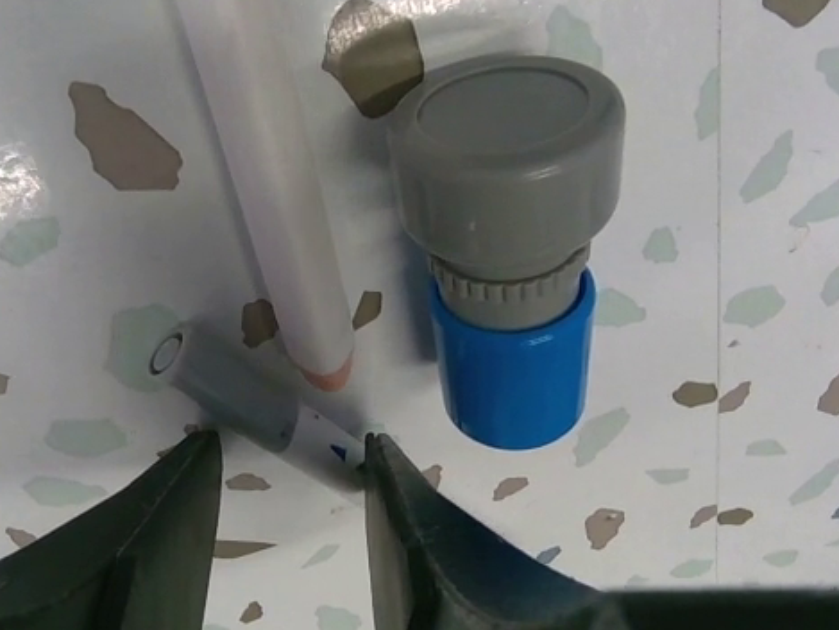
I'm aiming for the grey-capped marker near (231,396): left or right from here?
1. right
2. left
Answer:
2
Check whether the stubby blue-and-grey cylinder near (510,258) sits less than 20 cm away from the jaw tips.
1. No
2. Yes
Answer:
2
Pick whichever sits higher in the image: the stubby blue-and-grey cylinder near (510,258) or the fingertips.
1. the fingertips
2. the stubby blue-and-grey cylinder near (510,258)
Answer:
2
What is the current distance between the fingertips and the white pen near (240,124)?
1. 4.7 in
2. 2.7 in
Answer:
2
